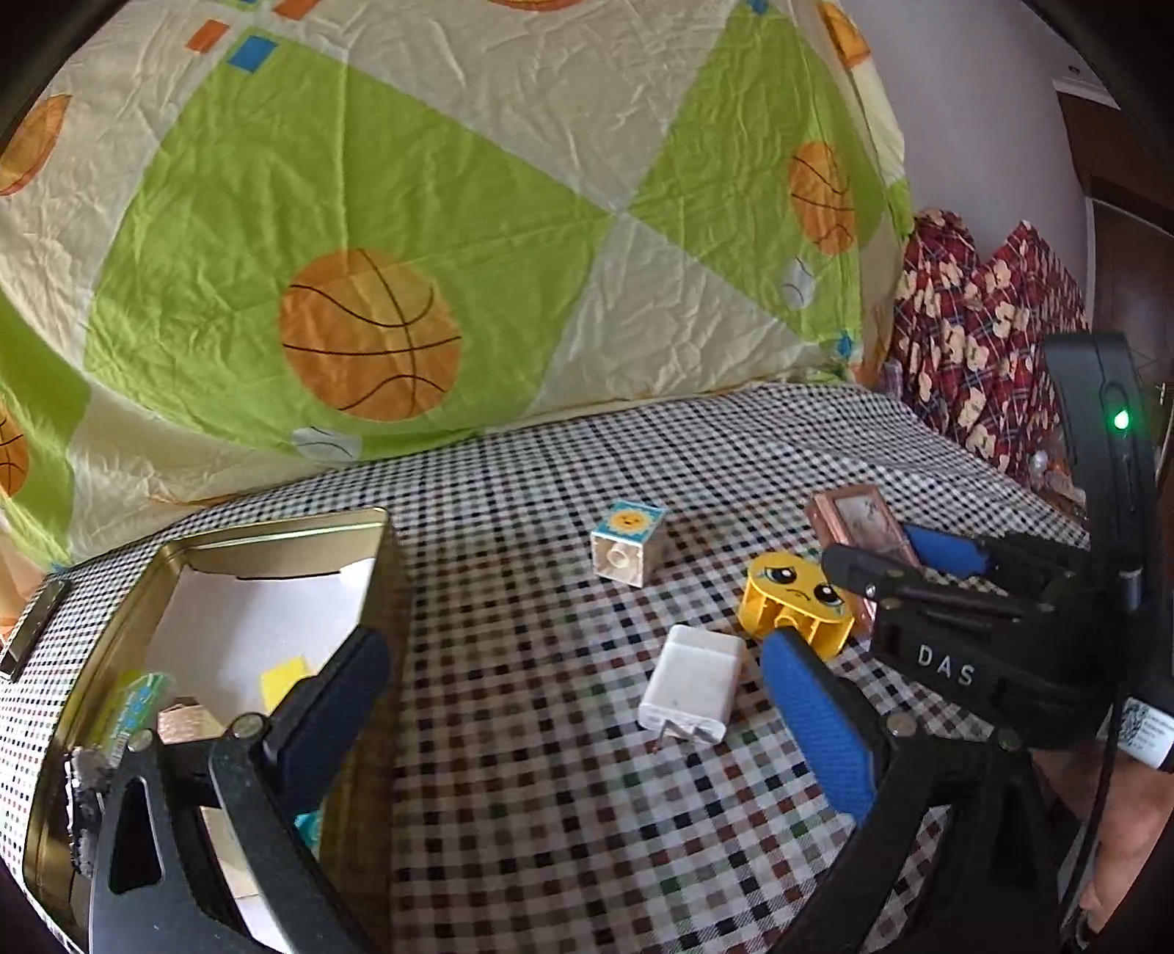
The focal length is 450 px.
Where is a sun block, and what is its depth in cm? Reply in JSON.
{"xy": [629, 541], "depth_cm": 24.1}
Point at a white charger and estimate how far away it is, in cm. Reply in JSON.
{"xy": [694, 683], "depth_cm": 17.1}
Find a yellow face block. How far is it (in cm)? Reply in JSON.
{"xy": [797, 602], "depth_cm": 18.9}
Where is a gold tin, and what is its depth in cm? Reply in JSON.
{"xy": [309, 525], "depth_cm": 24.7}
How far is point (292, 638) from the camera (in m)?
0.218
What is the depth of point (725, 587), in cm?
24.7
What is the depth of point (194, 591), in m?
0.231
